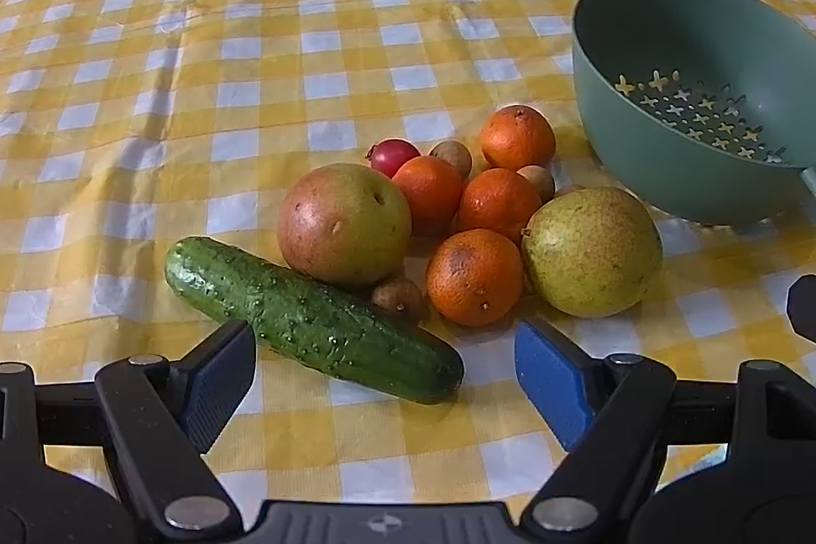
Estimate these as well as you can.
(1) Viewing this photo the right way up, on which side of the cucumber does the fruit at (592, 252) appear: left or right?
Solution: Right.
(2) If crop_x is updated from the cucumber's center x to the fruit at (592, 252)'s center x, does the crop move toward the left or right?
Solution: Right.
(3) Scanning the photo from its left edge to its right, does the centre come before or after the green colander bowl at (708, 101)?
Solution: Before.
